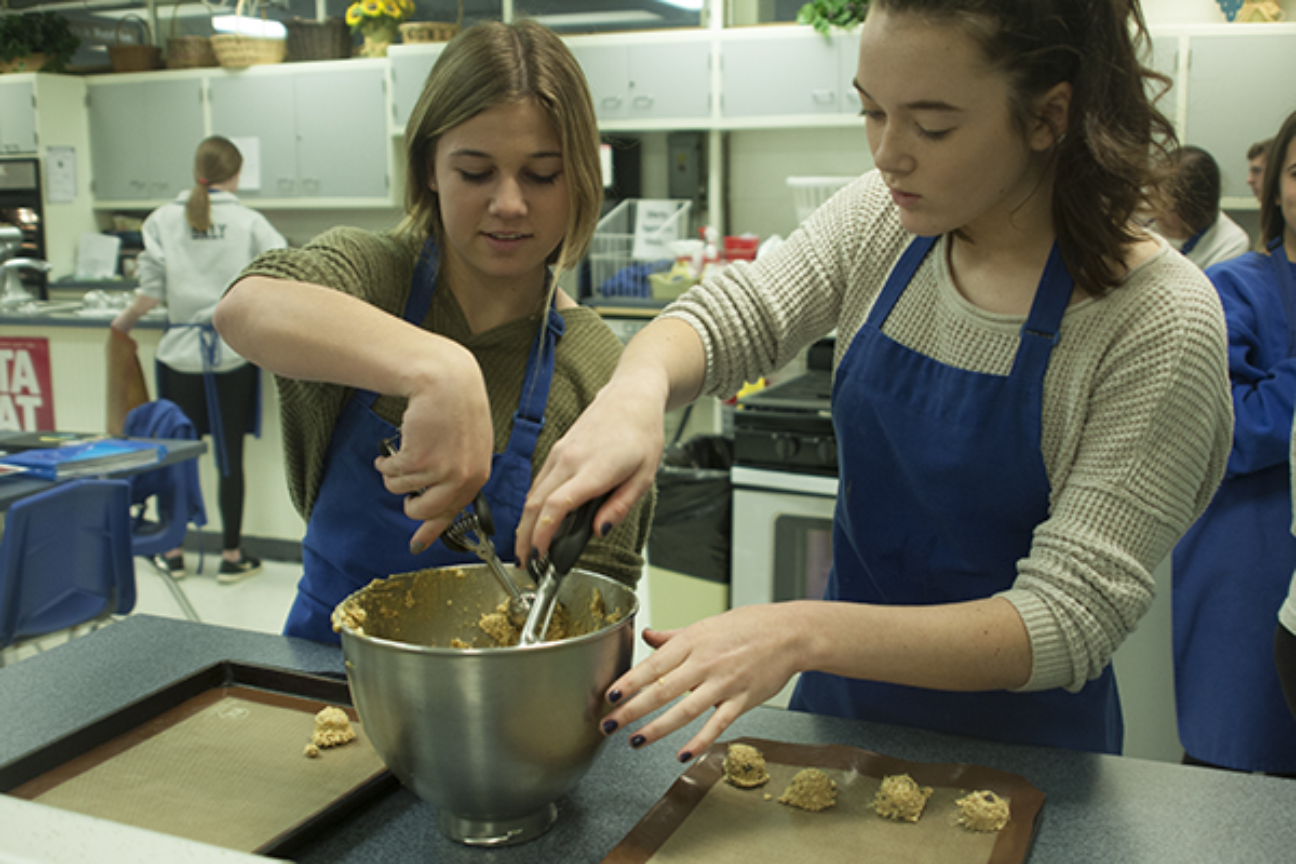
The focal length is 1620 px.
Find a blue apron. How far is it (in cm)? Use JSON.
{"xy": [949, 515], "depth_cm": 162.6}
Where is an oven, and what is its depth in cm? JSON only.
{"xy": [785, 487], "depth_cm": 343.9}
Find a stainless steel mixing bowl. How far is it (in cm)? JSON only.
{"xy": [484, 696], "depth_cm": 124.2}
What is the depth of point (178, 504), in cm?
374.4
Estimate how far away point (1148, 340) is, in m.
1.47
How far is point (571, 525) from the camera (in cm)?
135.2
